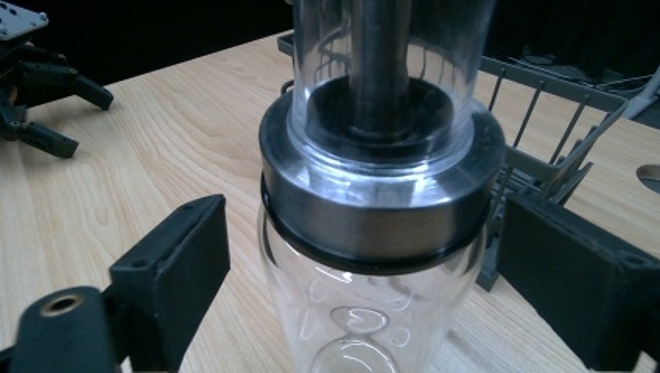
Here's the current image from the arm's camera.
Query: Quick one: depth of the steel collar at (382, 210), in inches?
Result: ~2.2 inches
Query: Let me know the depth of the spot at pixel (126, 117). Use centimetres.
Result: ~39.5 centimetres
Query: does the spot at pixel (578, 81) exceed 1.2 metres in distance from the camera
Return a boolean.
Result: true
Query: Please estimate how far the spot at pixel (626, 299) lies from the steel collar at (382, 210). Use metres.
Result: ~0.048 metres
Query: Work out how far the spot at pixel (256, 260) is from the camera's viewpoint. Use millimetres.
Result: ~242 millimetres
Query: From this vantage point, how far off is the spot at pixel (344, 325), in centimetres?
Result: ~8.1 centimetres
